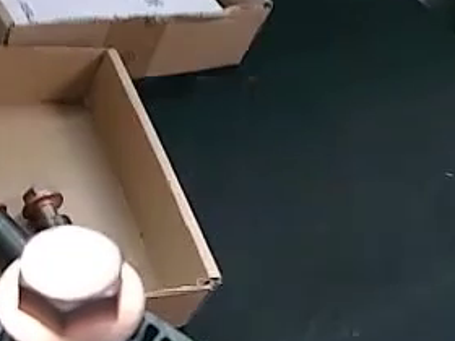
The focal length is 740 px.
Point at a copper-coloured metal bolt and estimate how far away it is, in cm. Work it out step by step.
Location: (41, 205)
Edge pixels: (24, 211), (62, 203)
Apparent size = √((62 - 24)² + (211 - 203)²) = 39 px
Physical size ≈ 1.9 cm
Distance from the camera = focal length × physical size / apparent size = 740 × 1.9 / 39 = 36.1 cm
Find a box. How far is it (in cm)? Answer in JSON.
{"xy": [156, 44], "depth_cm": 44.7}
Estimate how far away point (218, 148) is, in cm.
44.6
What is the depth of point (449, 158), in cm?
52.4
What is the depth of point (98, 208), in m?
0.370
